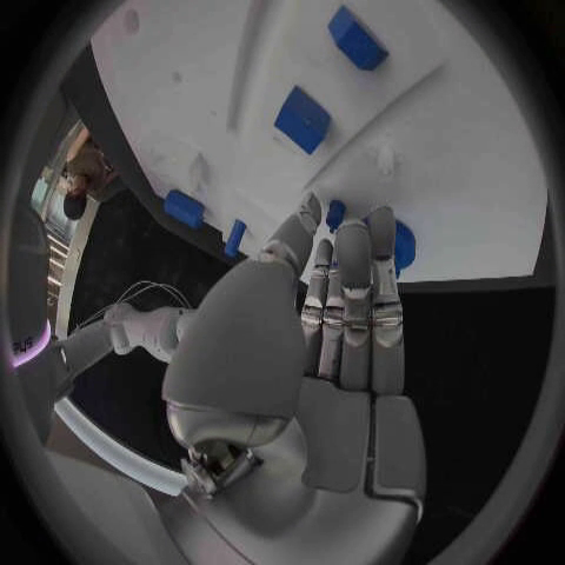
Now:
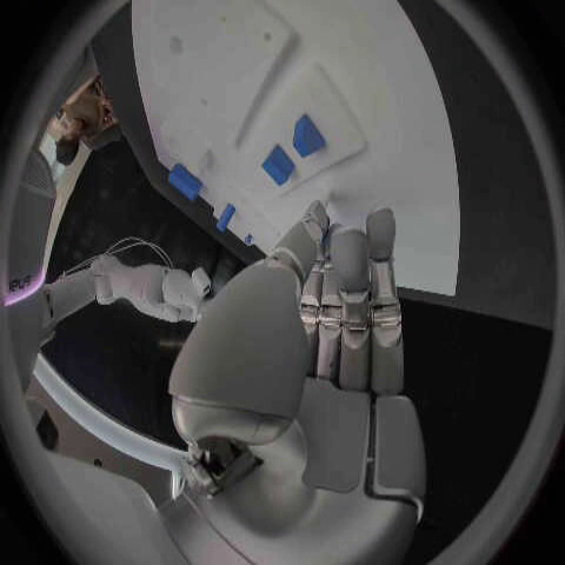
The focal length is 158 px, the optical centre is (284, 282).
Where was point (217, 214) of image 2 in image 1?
[225, 238]
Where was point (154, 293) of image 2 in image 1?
[168, 337]
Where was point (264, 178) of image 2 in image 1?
[278, 162]
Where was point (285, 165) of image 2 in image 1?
[313, 117]
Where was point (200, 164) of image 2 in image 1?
[193, 177]
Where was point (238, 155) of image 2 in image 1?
[236, 143]
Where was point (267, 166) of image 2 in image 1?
[284, 124]
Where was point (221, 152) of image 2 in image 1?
[214, 148]
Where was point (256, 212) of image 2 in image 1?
[272, 221]
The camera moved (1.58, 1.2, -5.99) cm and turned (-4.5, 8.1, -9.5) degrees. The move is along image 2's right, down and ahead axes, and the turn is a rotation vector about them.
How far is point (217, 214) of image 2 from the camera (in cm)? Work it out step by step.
Match in image 1: (225, 238)
Lens distortion: too large to triangulate
Estimated depth ≈ 30.3 cm
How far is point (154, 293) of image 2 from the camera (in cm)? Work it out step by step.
Match in image 1: (168, 337)
Lens distortion: too large to triangulate
Estimated depth ≈ 32.7 cm
